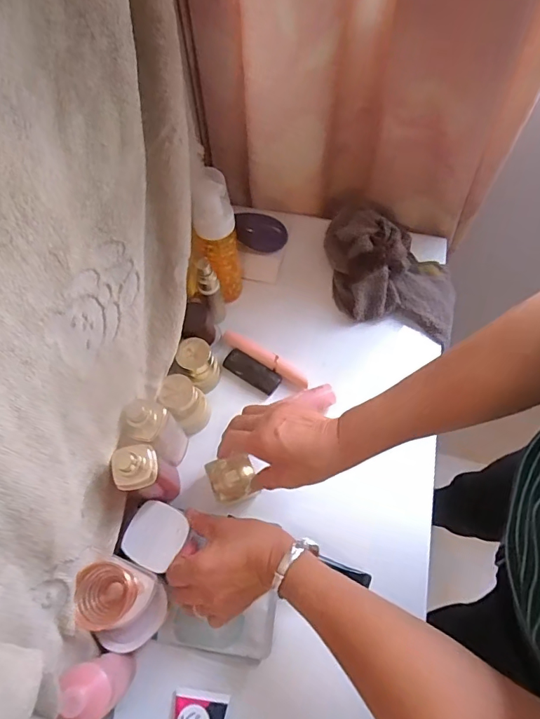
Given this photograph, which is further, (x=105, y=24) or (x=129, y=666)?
(x=129, y=666)

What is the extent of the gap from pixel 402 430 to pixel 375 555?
17.7 cm

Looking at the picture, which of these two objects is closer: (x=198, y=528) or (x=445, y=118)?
(x=198, y=528)

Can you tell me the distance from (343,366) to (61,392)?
14.42 inches

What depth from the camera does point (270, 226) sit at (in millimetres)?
581

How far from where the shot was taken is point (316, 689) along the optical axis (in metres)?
0.455

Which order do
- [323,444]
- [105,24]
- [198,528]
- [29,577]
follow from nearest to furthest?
[105,24], [29,577], [323,444], [198,528]

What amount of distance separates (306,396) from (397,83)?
1.190 feet

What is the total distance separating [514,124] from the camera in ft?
1.596

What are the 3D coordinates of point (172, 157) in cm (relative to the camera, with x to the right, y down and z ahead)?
(-8.1, -16.7, 36.5)

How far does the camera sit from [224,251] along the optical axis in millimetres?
513

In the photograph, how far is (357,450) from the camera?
385mm

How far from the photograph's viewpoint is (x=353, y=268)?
1.868ft

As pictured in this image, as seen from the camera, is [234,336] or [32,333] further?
[234,336]

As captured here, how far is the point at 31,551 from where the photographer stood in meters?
0.296

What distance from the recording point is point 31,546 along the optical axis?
11.53 inches

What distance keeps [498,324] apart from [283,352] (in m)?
0.289

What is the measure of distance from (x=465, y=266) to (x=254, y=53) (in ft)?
1.535

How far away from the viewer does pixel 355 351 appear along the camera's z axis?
58.5cm

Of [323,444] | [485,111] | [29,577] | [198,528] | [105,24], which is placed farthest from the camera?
[485,111]

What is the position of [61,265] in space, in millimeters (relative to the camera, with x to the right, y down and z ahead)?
(-128, -58, 273)

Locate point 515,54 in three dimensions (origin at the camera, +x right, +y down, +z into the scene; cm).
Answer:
(23.3, -29.0, 42.1)

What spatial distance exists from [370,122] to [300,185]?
11.8 centimetres
